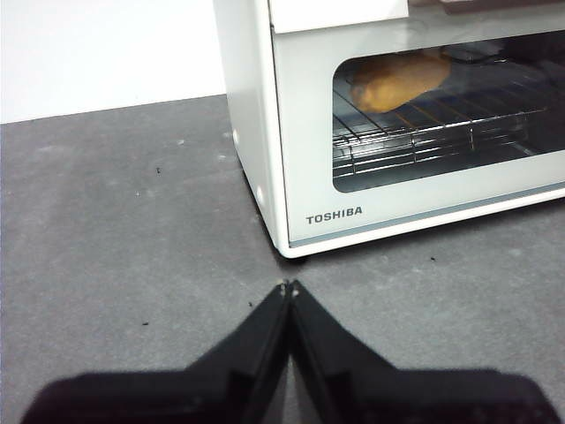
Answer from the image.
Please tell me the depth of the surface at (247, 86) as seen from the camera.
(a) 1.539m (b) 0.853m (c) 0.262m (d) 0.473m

(c)

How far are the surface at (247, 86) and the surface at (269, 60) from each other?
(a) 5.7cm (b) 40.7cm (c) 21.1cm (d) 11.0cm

(a)

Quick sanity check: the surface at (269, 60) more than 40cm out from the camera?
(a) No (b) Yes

(a)

